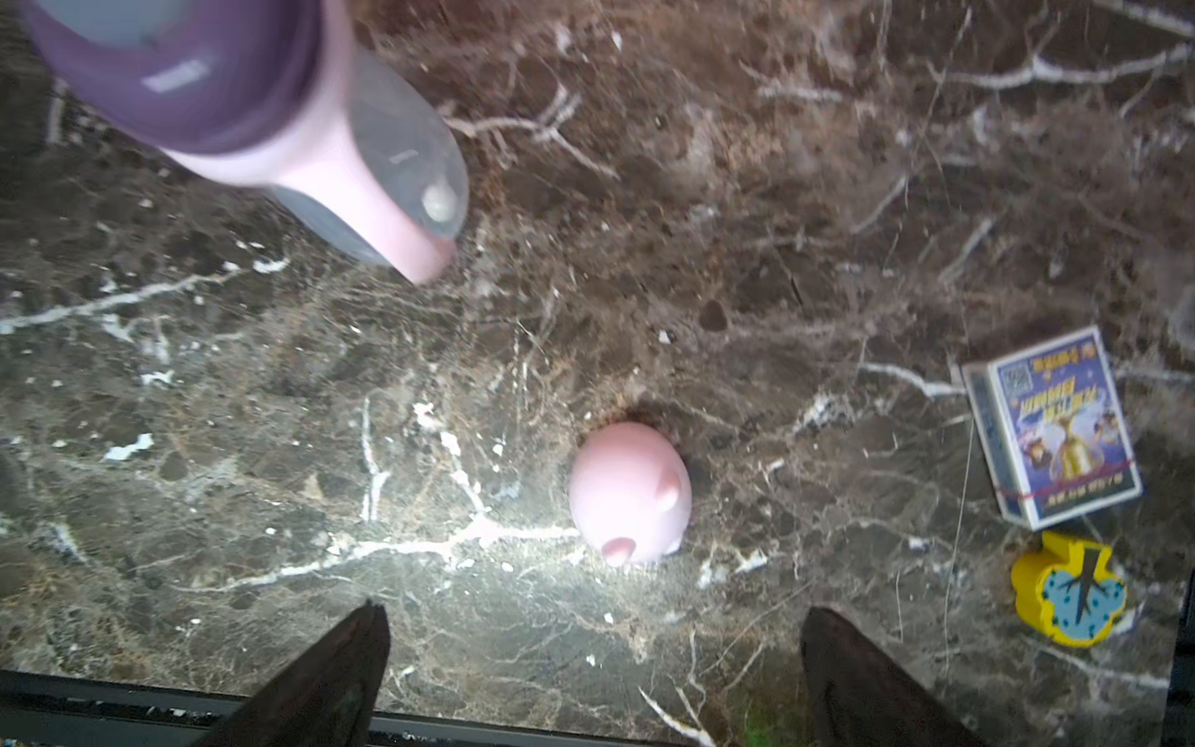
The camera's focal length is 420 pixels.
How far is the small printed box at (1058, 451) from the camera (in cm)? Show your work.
Physical size ≈ 8.8 cm
Edges: (1029, 349), (1077, 515)
Size in the image = √((1077 − 1029)² + (515 − 349)²) = 173 px
Distance from the camera = focal length × physical size ÷ size in the image = 420 × 8.8 ÷ 173 = 21.4 cm
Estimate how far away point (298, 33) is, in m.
0.106
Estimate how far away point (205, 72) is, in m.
0.098
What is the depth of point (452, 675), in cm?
25.4
